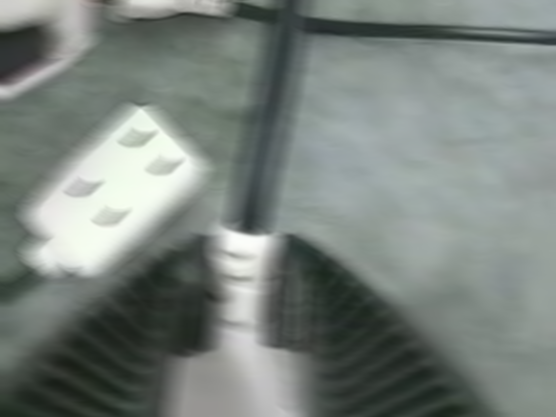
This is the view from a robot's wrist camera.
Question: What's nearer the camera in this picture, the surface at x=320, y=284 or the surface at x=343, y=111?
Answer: the surface at x=320, y=284

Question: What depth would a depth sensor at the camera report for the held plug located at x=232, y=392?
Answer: approx. 13.6 cm

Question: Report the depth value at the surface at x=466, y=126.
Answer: approx. 30.7 cm

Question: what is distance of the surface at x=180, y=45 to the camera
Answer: approx. 27.9 cm

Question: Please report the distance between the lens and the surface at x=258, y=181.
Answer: approx. 12.5 cm

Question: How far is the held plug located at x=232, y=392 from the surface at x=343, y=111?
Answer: approx. 17.5 cm

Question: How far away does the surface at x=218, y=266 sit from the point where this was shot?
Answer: approx. 12.6 cm

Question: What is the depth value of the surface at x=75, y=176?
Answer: approx. 23.5 cm

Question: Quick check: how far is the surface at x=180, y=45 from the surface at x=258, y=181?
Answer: approx. 16.8 cm

